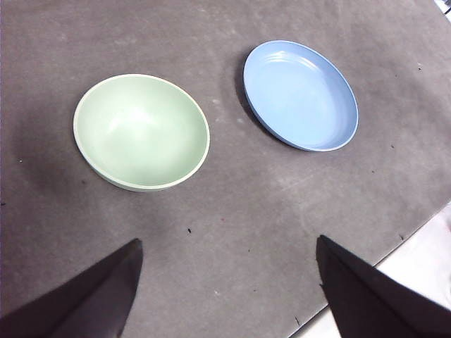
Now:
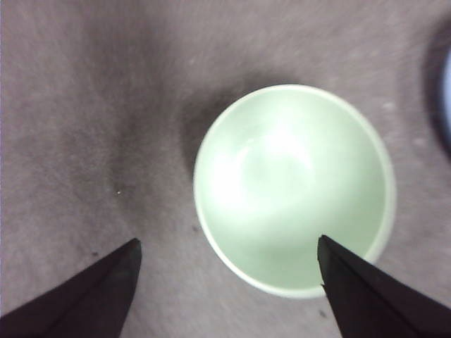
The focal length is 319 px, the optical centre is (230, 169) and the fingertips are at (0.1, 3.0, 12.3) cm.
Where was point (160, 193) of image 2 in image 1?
[53, 160]
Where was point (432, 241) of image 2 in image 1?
[258, 177]
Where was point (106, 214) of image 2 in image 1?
[10, 176]
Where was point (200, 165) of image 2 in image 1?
[77, 128]
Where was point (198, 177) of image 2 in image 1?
[78, 136]
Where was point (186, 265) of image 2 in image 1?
[78, 207]
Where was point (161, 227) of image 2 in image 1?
[56, 183]
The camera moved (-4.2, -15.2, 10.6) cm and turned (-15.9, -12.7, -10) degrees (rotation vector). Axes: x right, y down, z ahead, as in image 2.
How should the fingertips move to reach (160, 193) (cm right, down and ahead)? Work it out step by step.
In image 1: (53, 160)
Lens distortion: small
Without the rotation = (53, 160) rotated by (15.9, 12.7, 10) degrees = (141, 49)
Shift in y = 49 - 193 = -144 px
Pixels from centre = 49 - 169 = -120 px
Depth = (focal length × move down - pixels from centre × move ahead) / shift = (319 × (-15.2) - (-120) × 10.6) / (-144) = (-4848.8 - (-1272)) / (-144) = -3576.8 / (-144) = 24.8 cm
Right of the camera = (x - centre x) × depth / focal length = (160 - 230) × 24.8 / 319 = -5.4 cm
Down from the camera = (y - centre y) × depth / focal length = (193 - 169) × 24.8 / 319 = 1.9 cm
Offset = (right, down, depth) - fingertips = (-5.4, 1.9, 24.8) - (0.1, 3.0, 12.3) = (-5.5, -1.1, 12.5) cm
Would closing now pinch that exact spot? no
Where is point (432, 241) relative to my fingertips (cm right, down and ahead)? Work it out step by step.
In image 1: (258, 177)
Lens distortion: small
Without the rotation = (258, 177) rotated by (15.9, 12.7, 10) degrees = (340, 97)
Shift in y = 97 - 241 = -144 px
Pixels from centre = 97 - 169 = -72 px
Depth = (focal length × move down - pixels from centre × move ahead) / shift = (319 × (-15.2) - (-72) × 10.6) / (-144) = (-4848.8 - (-763.2)) / (-144) = -4085.6 / (-144) = 28.4 cm
Right of the camera ≈ 17.8 cm
Down from the camera ≈ 6.3 cm
Offset = (right, down, depth) - fingertips = (17.8, 6.3, 28.4) - (0.1, 3.0, 12.3) = (17.7, 3.3, 16.1) cm
Would closing now pinch that exact spot? no
